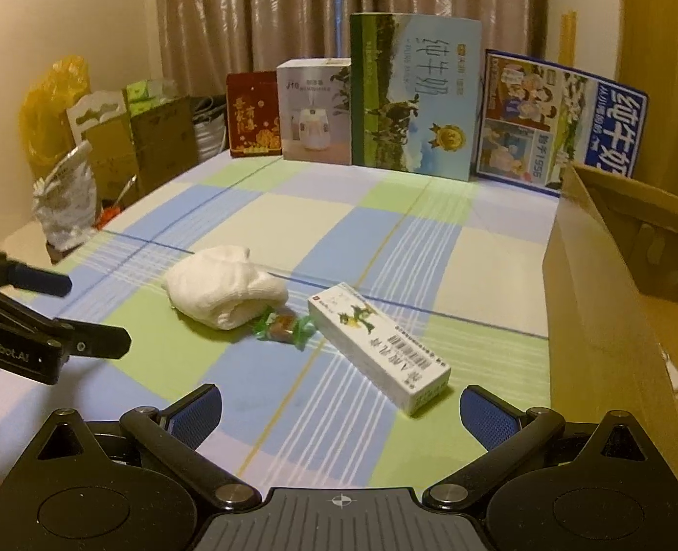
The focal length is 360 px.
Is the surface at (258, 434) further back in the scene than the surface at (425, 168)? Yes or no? No
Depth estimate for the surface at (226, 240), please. Roughly 436 millimeters
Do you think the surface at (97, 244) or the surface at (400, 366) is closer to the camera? The surface at (400, 366)
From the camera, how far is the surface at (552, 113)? Roughly 470 millimeters
